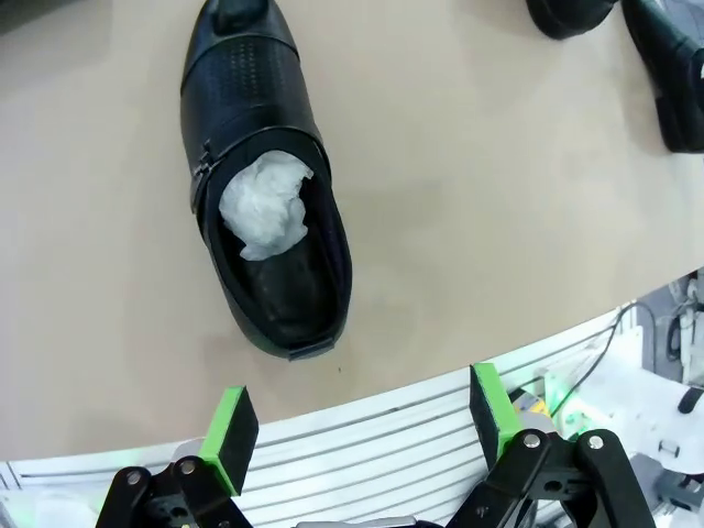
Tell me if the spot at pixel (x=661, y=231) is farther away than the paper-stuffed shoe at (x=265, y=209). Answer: yes
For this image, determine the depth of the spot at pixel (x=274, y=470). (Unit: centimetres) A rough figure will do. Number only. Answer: 44
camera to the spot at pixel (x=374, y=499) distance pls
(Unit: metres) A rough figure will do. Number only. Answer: 0.48
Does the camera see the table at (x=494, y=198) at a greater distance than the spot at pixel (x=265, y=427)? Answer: no
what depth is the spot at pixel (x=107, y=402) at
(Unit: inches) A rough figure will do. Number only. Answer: 10
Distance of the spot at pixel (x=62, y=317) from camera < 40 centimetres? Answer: yes
